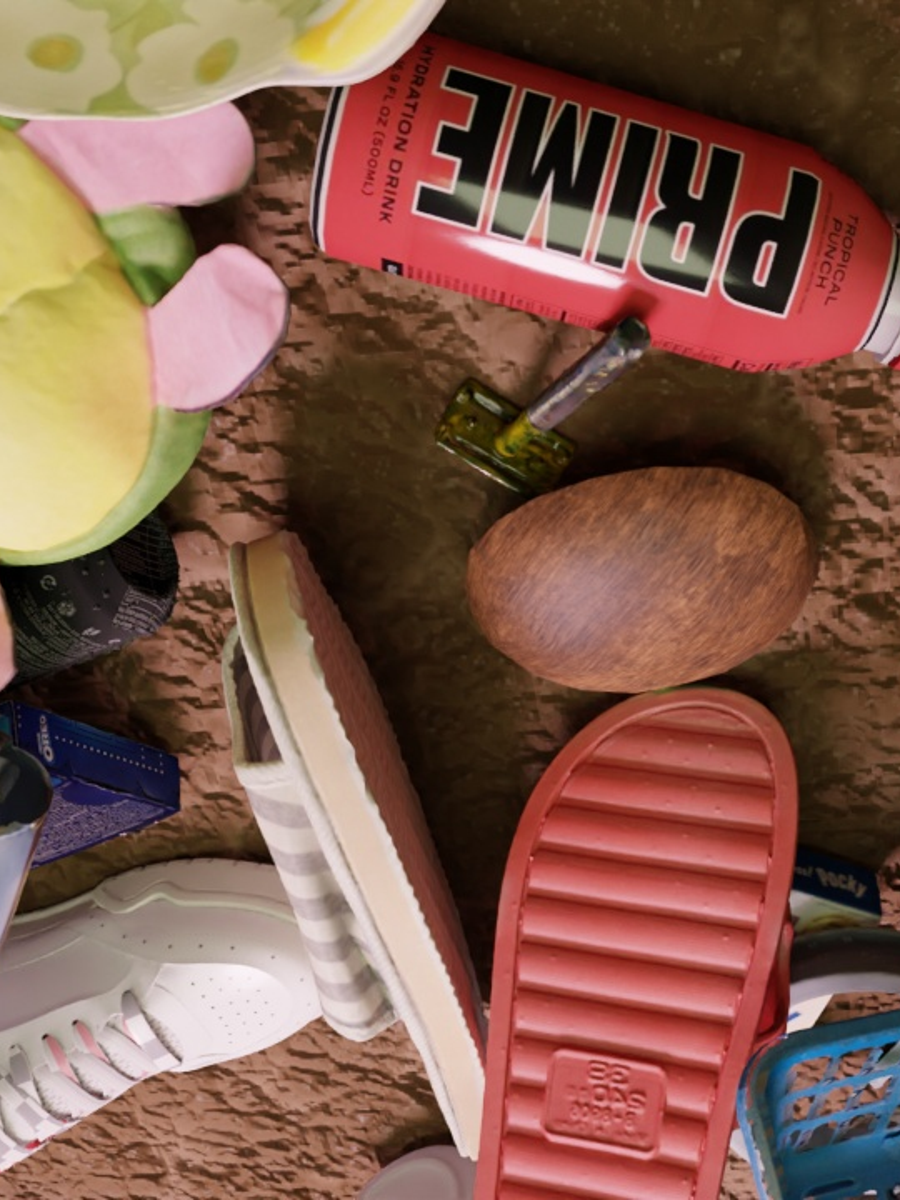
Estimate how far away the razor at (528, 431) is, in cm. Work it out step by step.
Edge pixels: (631, 316), (512, 492)
Physical size parallel to the image plane ≈ 6.0 cm
Size in the image = √((631 − 512)² + (492 − 316)²) = 212 px
Focal length ≈ 1530 px
Distance from the camera = focal length × physical size ÷ size in the image = 1530 × 6.0 ÷ 212 = 43.3 cm
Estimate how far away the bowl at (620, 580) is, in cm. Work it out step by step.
Edge pixels: (474, 619), (811, 536)
Physical size parallel to the image plane ≈ 10.9 cm
Size in the image = √((811 − 474)² + (619 − 536)²) = 347 px
Distance from the camera = focal length × physical size ÷ size in the image = 1530 × 10.9 ÷ 347 = 48.1 cm
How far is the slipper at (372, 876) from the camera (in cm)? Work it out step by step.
Edge pixels: (241, 543), (460, 1151)
Physical size parallel to the image plane ≈ 22.3 cm
Size in the image = √((460 − 241)² + (1151 − 543)²) = 646 px
Distance from the camera = focal length × physical size ÷ size in the image = 1530 × 22.3 ÷ 646 = 52.8 cm
